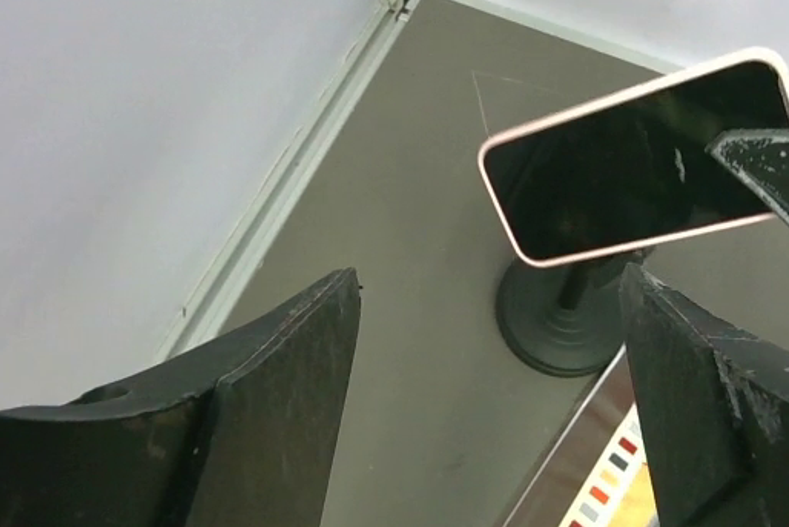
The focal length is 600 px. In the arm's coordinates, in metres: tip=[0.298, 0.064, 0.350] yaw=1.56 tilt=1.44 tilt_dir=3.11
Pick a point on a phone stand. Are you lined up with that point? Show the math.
Phone stand: pixel (559, 320)
Going straight down, the gripper lands at: (432, 481)
Error right in the image ~ 0.095 m
Error up in the image ~ 0.119 m
Image right, in the arm's axes = (cos(yaw), sin(yaw)) = (cos(1.56), sin(1.56)) = (0.011, 1.000)
Image up, in the arm's axes = (-sin(yaw), cos(yaw)) = (-1.000, 0.011)
Move = error right * image right + error up * image up = 0.095 * (0.011, 1.000) + 0.119 * (-1.000, 0.011) = (-0.118, 0.096) m
New position = tip + move = (0.298, 0.064) + (-0.118, 0.096) = (0.180, 0.160) m
Distance to move = sqrt((-0.118)**2 + 0.096**2) = 0.152 m
Lined up (within 0.02 m)? 0.152 >= 0.02, so no
